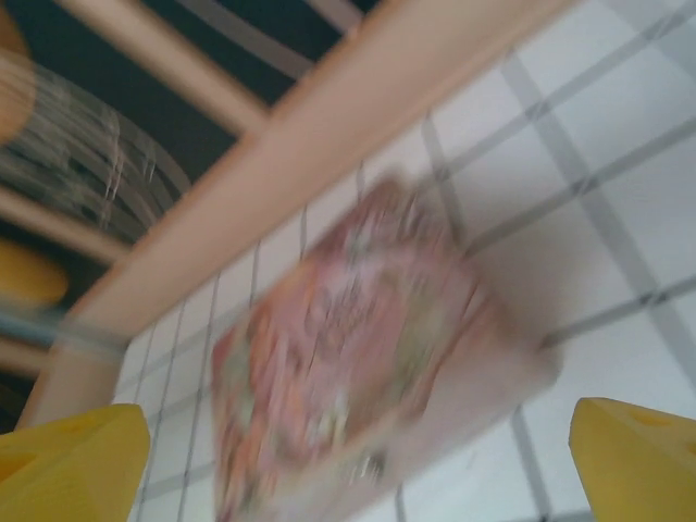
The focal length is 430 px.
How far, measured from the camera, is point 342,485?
264 mm

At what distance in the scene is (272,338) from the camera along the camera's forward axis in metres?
0.348

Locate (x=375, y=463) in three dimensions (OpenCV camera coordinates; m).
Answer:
(0.017, 0.119, 0.257)

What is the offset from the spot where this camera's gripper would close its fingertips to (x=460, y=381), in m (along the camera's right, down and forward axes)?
(0.059, 0.028, 0.140)

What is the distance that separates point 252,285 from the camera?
0.592m

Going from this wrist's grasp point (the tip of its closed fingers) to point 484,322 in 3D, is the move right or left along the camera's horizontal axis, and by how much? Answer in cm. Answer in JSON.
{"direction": "right", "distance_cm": 7.0}

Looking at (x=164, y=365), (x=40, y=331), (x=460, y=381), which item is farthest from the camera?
(x=40, y=331)

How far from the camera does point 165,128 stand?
524mm

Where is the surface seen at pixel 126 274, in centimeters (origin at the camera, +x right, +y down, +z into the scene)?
(-37.9, 1.5, 73.2)

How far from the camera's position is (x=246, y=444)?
31.4 cm

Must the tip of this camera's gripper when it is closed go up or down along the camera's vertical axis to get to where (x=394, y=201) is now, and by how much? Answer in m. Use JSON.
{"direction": "up", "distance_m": 0.082}

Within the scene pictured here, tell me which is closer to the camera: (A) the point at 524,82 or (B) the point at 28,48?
(A) the point at 524,82

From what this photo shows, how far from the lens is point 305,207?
58.7 cm

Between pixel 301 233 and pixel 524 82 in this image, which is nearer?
pixel 524 82

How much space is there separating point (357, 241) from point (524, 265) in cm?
12.6

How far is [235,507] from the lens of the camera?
29.1cm

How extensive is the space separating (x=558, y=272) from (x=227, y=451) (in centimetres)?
27.5

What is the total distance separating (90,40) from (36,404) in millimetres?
633

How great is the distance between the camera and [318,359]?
0.983ft

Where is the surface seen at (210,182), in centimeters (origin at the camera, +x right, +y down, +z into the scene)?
(-18.9, -11.5, 58.9)

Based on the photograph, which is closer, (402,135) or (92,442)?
(92,442)

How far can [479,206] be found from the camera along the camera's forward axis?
37.4 centimetres

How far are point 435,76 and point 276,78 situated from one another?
0.179 m

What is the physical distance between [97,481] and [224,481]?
265 mm

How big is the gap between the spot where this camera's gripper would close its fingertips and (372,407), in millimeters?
163

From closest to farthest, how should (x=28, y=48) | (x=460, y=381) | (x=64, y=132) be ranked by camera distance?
(x=460, y=381) → (x=28, y=48) → (x=64, y=132)

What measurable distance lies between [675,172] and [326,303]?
24.7 centimetres
